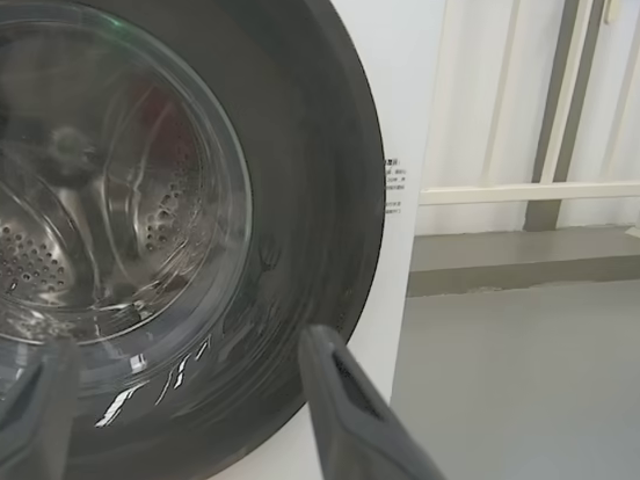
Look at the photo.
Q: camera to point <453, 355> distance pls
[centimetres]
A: Maybe 112.9 centimetres.
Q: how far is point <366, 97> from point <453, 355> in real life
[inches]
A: ~33.1 inches
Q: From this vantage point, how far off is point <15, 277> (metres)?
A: It's roughly 0.393 metres from the lens.
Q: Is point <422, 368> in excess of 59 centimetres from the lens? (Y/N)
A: Y
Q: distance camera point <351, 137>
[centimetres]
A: 38.1 centimetres from the camera.
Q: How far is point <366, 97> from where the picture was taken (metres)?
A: Point <366, 97> sits about 0.377 metres away.
